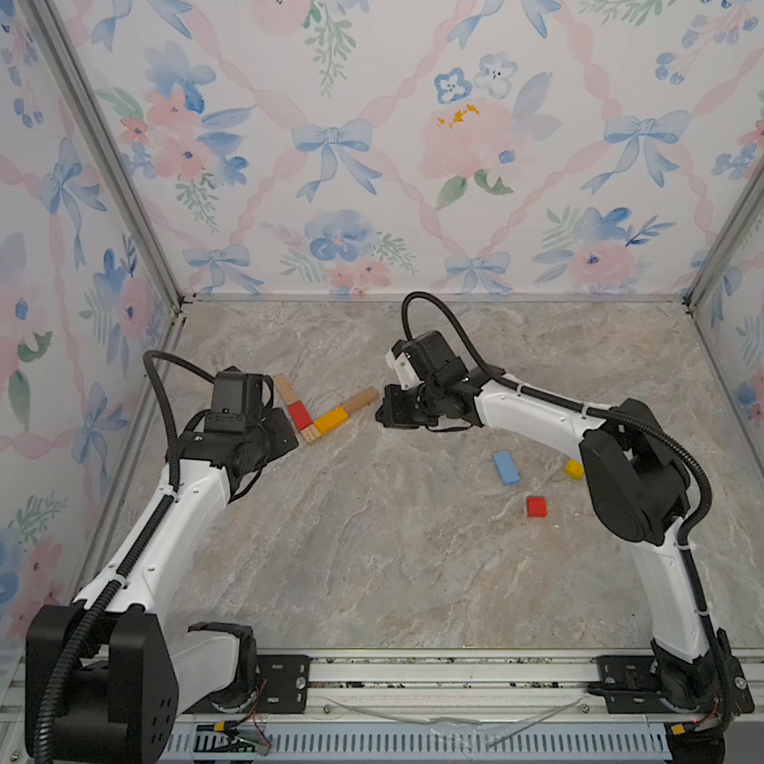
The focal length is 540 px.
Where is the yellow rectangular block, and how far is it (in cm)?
(332, 419), 102.7 cm
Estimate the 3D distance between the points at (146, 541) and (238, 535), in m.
0.446
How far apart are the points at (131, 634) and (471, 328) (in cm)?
89.8
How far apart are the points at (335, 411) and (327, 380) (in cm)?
8.3
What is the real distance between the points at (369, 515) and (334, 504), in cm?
6.5
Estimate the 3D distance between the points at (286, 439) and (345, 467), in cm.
22.6
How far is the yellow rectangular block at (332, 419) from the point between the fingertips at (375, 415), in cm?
10.9
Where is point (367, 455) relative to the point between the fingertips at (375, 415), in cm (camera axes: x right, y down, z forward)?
-1.7, 7.5, 2.8
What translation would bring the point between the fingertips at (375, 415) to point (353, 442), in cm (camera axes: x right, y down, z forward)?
-4.3, 5.5, 4.4
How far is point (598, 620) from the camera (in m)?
0.815
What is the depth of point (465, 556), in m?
0.875
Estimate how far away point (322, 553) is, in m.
0.878
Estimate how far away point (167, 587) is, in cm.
46.6
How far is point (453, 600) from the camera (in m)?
0.834
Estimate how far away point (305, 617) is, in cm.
81.8
